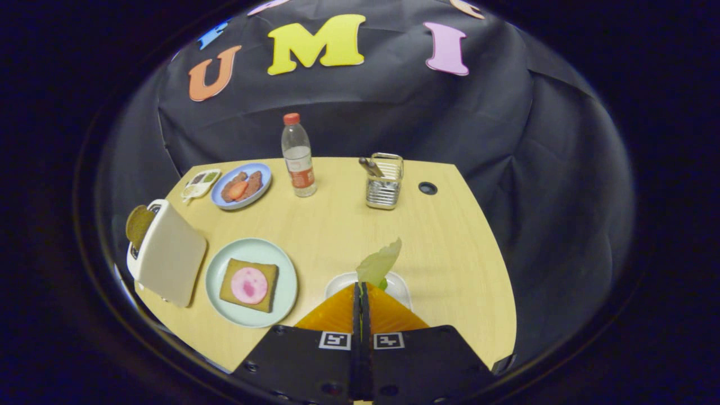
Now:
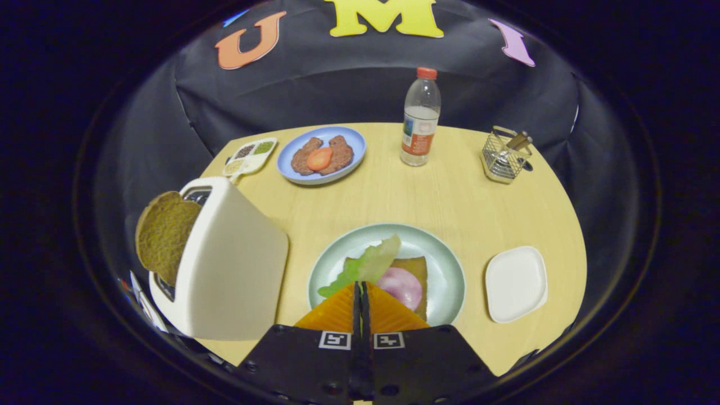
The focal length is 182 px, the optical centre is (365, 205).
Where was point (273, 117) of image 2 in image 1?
[225, 148]
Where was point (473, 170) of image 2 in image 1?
[356, 198]
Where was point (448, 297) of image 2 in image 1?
[287, 300]
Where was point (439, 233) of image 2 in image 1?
[297, 251]
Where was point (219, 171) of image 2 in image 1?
[179, 193]
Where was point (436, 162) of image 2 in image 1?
[323, 193]
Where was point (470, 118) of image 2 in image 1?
[392, 145]
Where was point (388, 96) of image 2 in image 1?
[311, 131]
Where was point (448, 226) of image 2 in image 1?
[305, 247]
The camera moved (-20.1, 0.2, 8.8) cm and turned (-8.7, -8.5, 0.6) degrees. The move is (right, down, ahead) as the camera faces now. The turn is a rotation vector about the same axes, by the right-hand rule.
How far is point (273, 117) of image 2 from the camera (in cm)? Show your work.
Match in image 1: (225, 148)
Lens distortion: too large to triangulate
Estimated depth ≈ 55.2 cm
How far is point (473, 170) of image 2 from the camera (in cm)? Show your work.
Match in image 1: (356, 198)
Lens distortion: too large to triangulate
Estimated depth ≈ 36.0 cm
